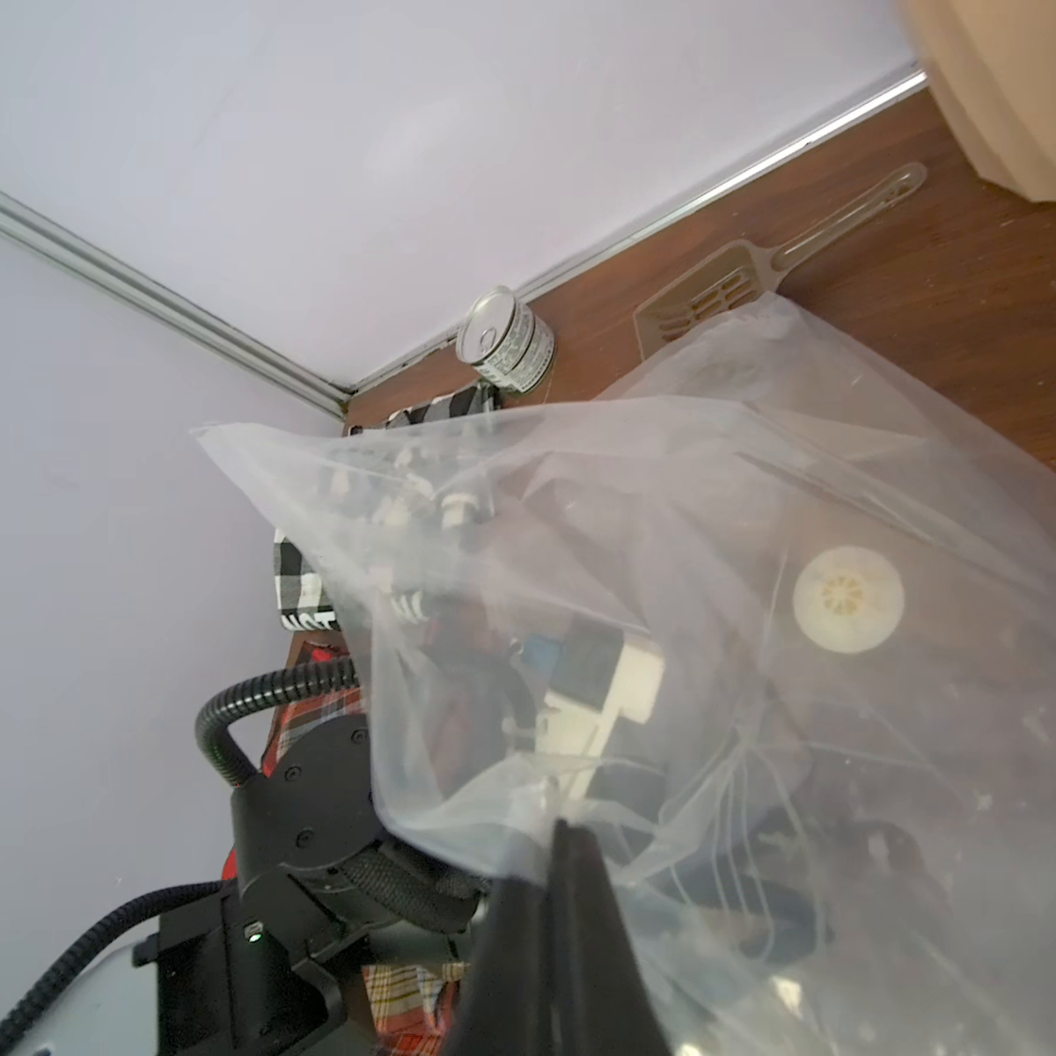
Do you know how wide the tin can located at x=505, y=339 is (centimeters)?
I'd put it at 9.8 cm.
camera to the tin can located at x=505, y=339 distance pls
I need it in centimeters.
Looks like 57.9 cm.
